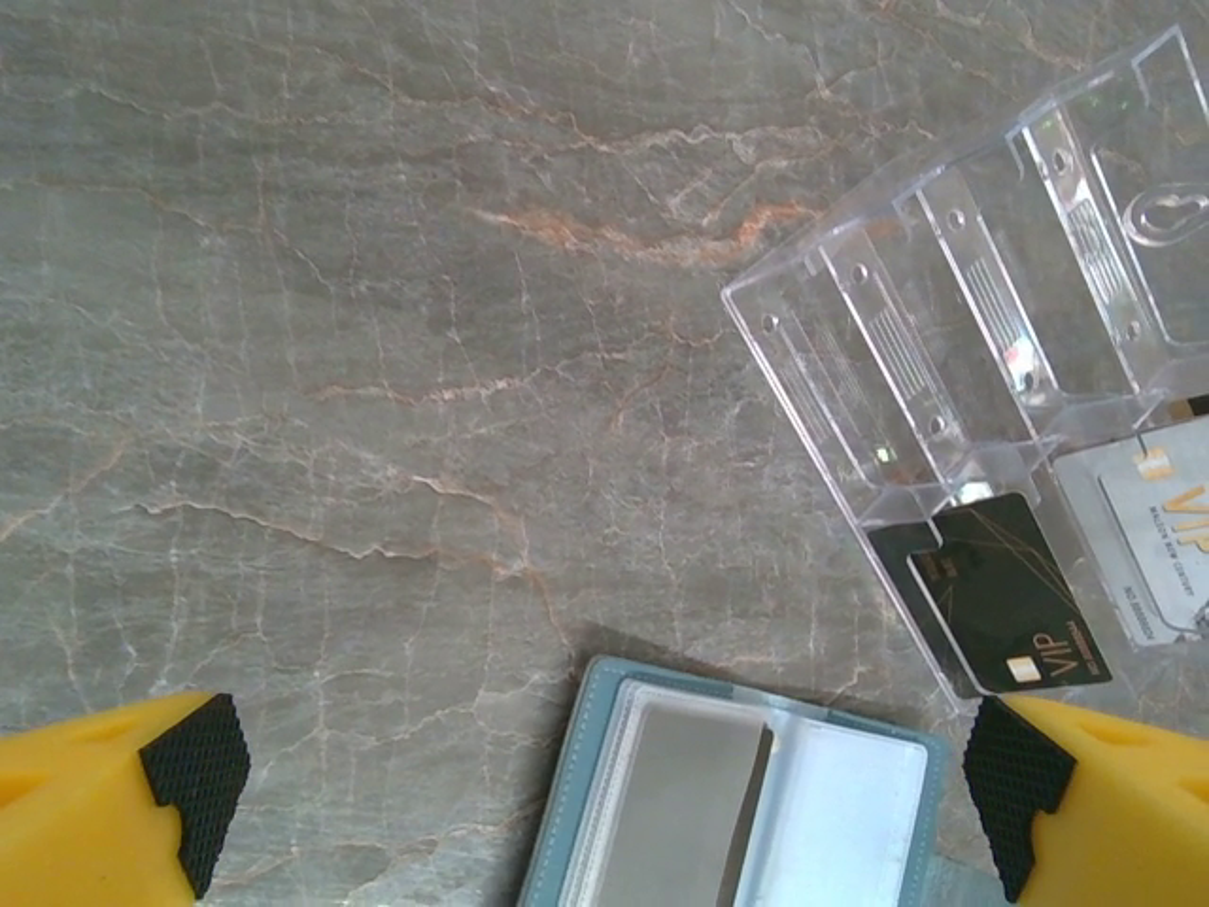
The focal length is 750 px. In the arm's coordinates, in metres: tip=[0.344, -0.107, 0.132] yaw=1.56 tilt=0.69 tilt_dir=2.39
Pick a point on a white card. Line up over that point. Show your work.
White card: at (1153, 530)
Going straight down, the gripper lands at: (393, 601)
Offset right in the image ≈ 0.241 m
Offset up in the image ≈ 0.011 m
Image right, in the arm's axes = (cos(yaw), sin(yaw)) = (cos(1.56), sin(1.56)) = (0.011, 1.000)
Image up, in the arm's axes = (-sin(yaw), cos(yaw)) = (-1.000, 0.011)
Move = offset right · image right + offset up · image up = 0.241 · (0.011, 1.000) + 0.011 · (-1.000, 0.011) = (-0.008, 0.241) m
New position = tip + move = (0.344, -0.107) + (-0.008, 0.241) = (0.336, 0.134) m
Distance to move = √((-0.008)² + 0.241²) = 0.241 m
Already lined up (within 0.02 m)? 0.241 ≥ 0.02, so no
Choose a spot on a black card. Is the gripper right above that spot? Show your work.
Black card: at (992, 607)
Going straight down, the gripper lands at: (393, 601)
Offset right in the image ≈ 0.207 m
Offset up in the image ≈ -0.018 m
Image right, in the arm's axes = (cos(yaw), sin(yaw)) = (cos(1.56), sin(1.56)) = (0.011, 1.000)
Image up, in the arm's axes = (-sin(yaw), cos(yaw)) = (-1.000, 0.011)
Move = offset right · image right + offset up · image up = 0.207 · (0.011, 1.000) + (-0.018) · (-1.000, 0.011) = (0.020, 0.207) m
New position = tip + move = (0.344, -0.107) + (0.020, 0.207) = (0.364, 0.100) m
Distance to move = √(0.020² + 0.207²) = 0.208 m
Lined up (within 0.02 m)? 0.208 ≥ 0.02, so no
